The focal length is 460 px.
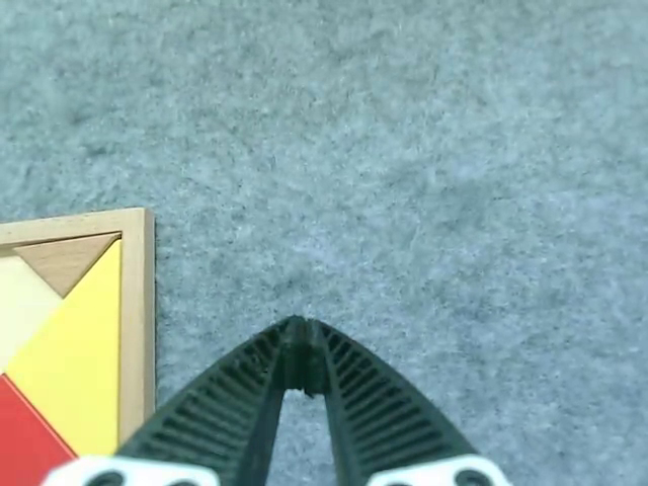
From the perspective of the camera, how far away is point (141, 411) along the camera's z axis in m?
0.17

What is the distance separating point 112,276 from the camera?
7.18 inches

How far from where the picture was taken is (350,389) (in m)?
0.10

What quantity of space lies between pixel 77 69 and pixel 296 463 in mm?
204

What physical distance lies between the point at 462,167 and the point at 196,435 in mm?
141

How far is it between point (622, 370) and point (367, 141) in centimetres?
12.7

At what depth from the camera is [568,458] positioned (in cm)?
15.6

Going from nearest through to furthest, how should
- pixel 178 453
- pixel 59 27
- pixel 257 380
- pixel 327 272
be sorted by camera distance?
1. pixel 178 453
2. pixel 257 380
3. pixel 327 272
4. pixel 59 27

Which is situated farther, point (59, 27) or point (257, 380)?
point (59, 27)

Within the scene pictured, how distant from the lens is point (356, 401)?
95 mm

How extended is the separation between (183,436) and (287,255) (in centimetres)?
10.6

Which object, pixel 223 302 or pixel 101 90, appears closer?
pixel 223 302

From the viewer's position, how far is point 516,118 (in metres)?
0.18

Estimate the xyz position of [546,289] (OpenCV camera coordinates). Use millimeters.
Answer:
(77, 17, 167)

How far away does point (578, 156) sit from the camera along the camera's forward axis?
0.18 m

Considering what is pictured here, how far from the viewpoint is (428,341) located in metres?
0.17

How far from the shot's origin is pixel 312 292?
180 millimetres

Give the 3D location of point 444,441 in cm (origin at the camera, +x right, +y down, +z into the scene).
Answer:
(2.0, 3.6, 8.3)

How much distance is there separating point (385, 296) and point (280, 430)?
0.06 meters

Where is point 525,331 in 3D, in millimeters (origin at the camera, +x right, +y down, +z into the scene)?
(68, 32, 165)

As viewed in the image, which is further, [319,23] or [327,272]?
[319,23]

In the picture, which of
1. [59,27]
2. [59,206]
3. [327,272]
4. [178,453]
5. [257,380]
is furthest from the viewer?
[59,27]
